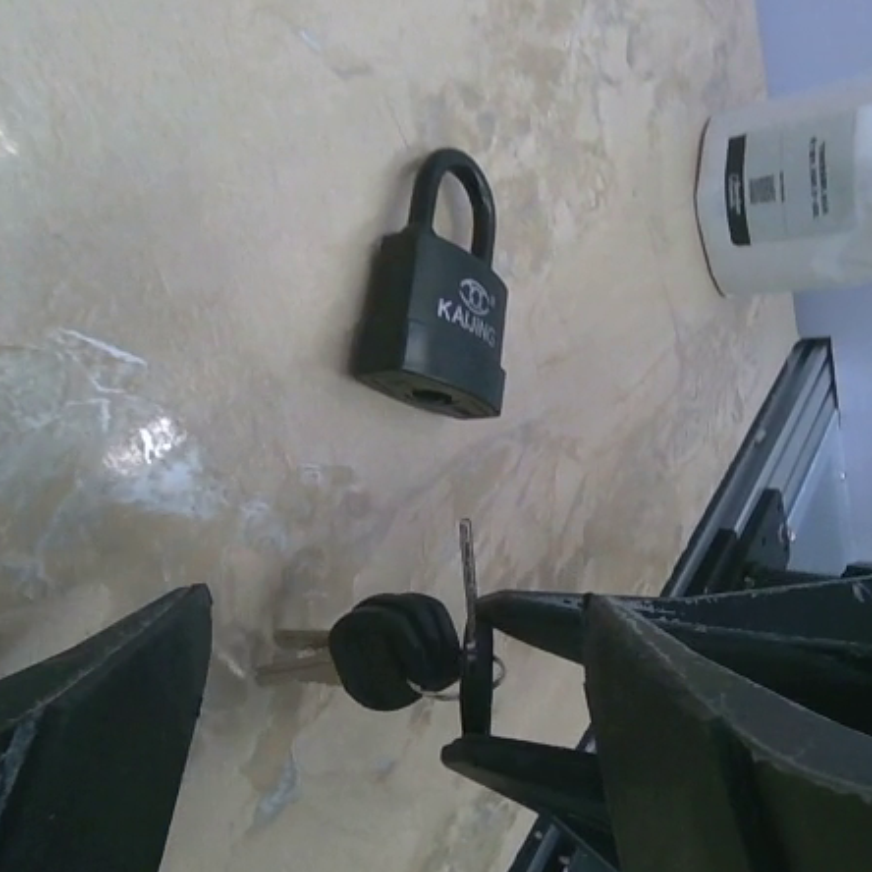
The fingertips would draw level with the key at <393, 653> after a forward move of 1cm.
Along the gripper's pointing direction, the padlock at <433, 325> lies ahead of the fingertips by 11cm.
Taken left-right from the claw, the white roll at <825, 177> is located 22cm right.
